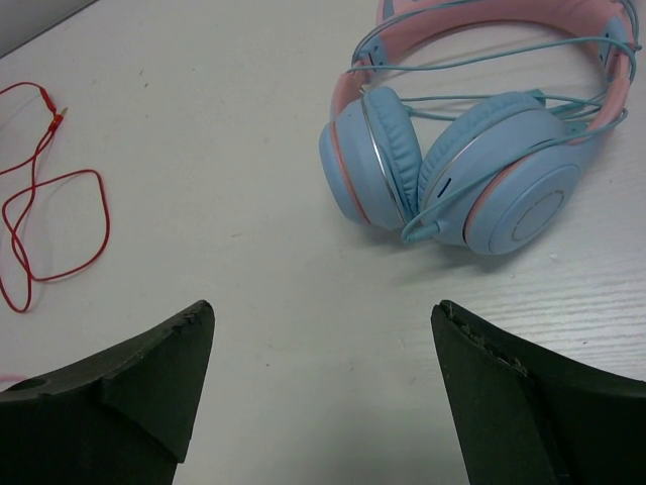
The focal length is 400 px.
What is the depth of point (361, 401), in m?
0.25
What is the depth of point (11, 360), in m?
0.40
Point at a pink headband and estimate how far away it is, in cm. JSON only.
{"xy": [579, 17], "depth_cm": 24.2}
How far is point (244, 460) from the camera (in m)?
0.27
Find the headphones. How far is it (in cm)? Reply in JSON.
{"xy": [497, 177], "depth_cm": 18.0}
